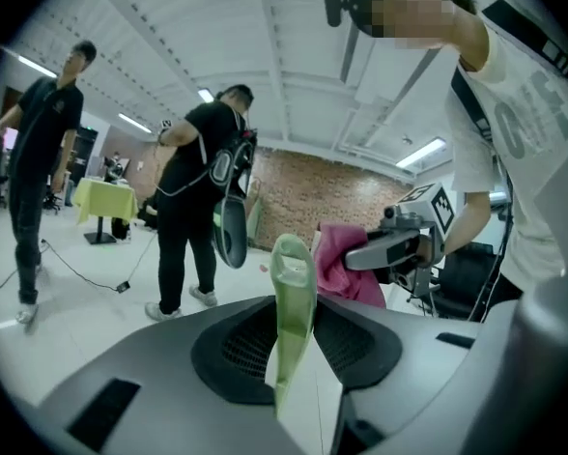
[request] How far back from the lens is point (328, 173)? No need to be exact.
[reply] 126 in.
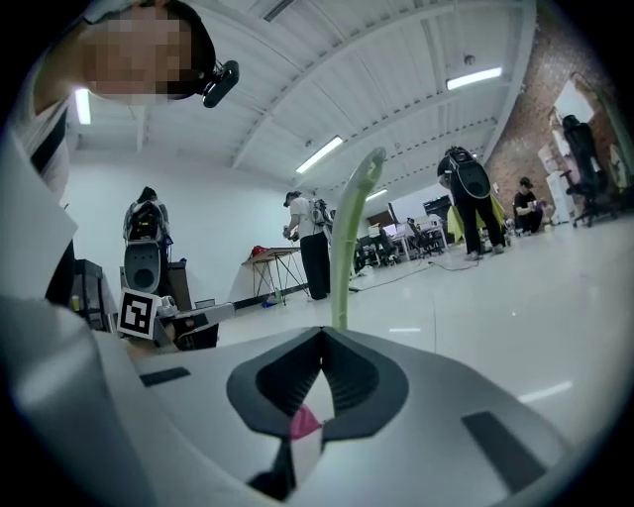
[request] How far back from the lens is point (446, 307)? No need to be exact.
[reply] 24 in.
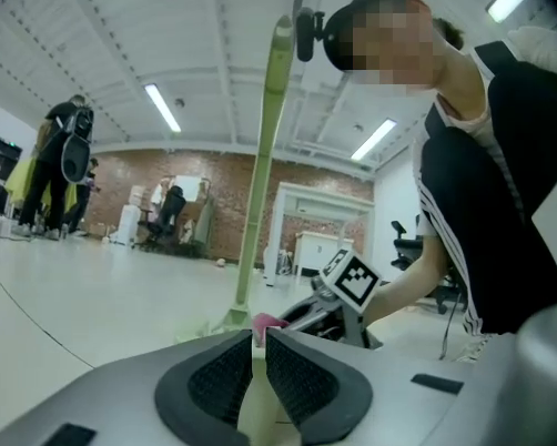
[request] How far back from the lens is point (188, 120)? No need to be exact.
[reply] 126 in.
